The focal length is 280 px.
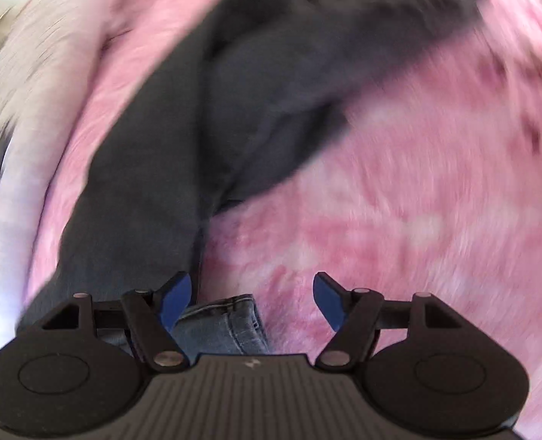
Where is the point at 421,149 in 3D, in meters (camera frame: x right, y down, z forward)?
(0.114, -0.053, 0.189)

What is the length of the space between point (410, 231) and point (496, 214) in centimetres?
7.1

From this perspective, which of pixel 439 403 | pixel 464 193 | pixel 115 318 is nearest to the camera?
pixel 439 403

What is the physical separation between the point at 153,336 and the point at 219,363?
23 millimetres

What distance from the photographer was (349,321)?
8.1 cm

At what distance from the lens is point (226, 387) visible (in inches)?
2.09

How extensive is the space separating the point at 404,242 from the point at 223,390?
170 mm

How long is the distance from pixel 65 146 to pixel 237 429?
0.59m

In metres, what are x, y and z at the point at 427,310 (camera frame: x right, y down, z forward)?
(0.055, 0.032, 0.085)

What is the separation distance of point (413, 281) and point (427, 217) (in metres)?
0.05

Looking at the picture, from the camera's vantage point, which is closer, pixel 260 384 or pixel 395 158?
pixel 260 384

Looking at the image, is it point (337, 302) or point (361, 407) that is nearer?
point (361, 407)

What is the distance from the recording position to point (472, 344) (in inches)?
2.23

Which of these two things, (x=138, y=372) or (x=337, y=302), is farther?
(x=337, y=302)

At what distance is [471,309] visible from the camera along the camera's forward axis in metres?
0.16

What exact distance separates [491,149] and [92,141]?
51.8 cm

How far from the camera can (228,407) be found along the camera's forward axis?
4.8 cm

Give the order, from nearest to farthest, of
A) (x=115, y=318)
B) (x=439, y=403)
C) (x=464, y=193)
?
(x=439, y=403)
(x=115, y=318)
(x=464, y=193)

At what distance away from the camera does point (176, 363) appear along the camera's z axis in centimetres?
6.0

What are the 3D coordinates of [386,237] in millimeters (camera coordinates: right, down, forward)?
(83, 12, 191)

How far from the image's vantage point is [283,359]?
64mm

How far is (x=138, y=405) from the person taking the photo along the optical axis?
0.04 m

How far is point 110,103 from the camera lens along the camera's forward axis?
0.40 metres
